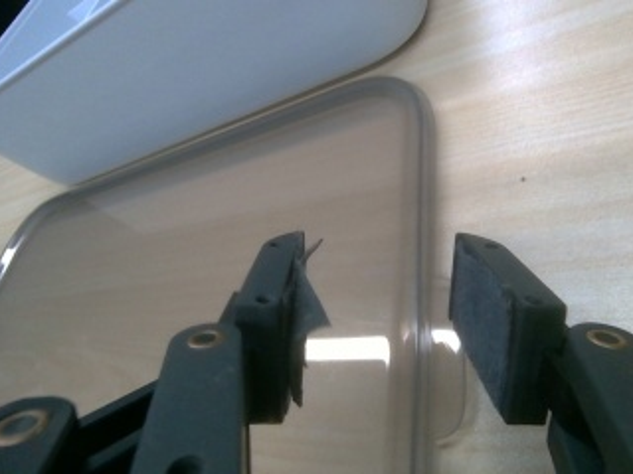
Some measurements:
[INFO] closer: the white box at (196,60) or the point at (586,155): the point at (586,155)
[INFO] closer: the point at (333,87) or the point at (155,178): the point at (333,87)
[INFO] closer: the point at (531,237) or the point at (0,291): the point at (531,237)
[INFO] closer: the point at (364,384) or the point at (109,338): the point at (364,384)
